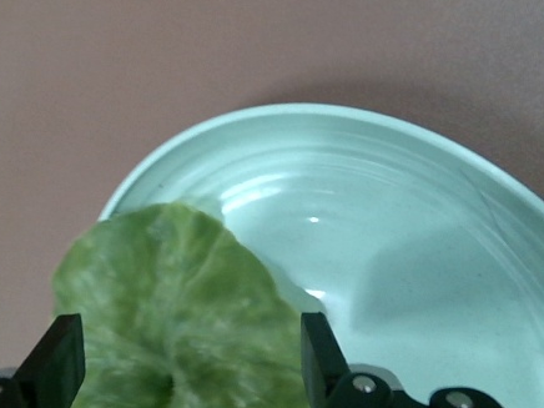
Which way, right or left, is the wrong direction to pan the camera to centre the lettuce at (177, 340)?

right

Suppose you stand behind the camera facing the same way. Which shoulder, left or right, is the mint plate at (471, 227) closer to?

right

